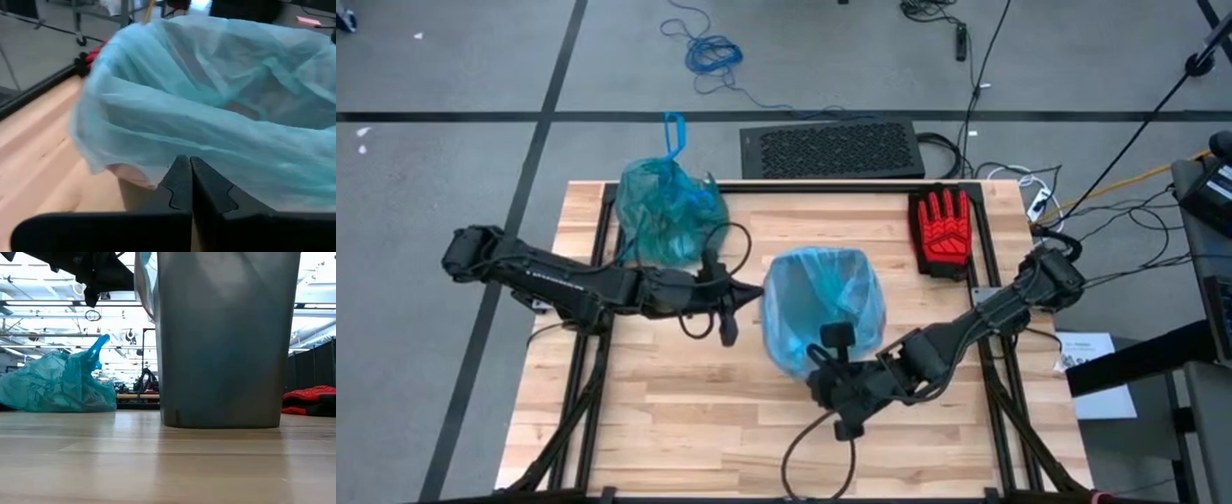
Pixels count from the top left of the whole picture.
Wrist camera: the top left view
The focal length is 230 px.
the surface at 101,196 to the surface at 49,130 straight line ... 182mm.
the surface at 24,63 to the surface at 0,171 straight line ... 2178mm.
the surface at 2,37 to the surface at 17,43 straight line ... 239mm.
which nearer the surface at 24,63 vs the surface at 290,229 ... The surface at 290,229.
